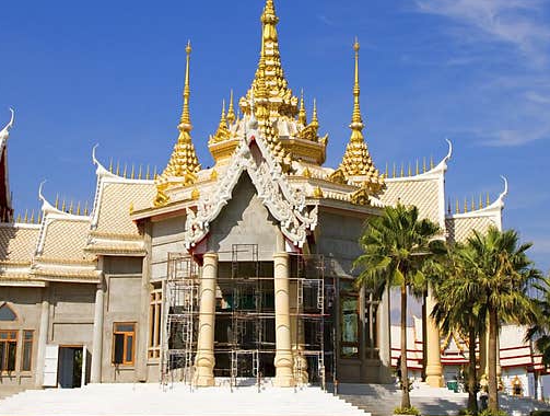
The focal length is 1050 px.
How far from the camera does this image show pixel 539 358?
51.0 meters

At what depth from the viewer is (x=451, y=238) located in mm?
51103

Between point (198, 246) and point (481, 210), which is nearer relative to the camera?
point (198, 246)

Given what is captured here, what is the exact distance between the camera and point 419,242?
38.2 m

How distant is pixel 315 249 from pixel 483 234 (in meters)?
10.9

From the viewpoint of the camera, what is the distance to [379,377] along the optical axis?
145 feet

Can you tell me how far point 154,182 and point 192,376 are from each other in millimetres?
14269

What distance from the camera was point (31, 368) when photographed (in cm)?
4847

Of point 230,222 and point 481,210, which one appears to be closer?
point 230,222

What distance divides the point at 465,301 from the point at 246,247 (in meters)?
8.30

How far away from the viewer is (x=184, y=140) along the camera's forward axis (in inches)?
2112

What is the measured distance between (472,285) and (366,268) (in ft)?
12.9

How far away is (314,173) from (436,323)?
8.59 metres

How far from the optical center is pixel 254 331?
4372 cm

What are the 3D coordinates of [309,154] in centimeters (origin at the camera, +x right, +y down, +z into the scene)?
(161, -245, 4842)

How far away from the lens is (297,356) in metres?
39.6

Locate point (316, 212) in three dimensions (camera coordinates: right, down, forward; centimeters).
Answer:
(156, 18, 3956)

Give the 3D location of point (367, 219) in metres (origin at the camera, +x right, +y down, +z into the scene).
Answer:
(3.90, 0.48, 44.16)

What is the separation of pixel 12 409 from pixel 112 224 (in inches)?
428

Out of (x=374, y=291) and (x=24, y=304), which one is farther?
(x=24, y=304)

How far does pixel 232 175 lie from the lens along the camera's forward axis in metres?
39.3
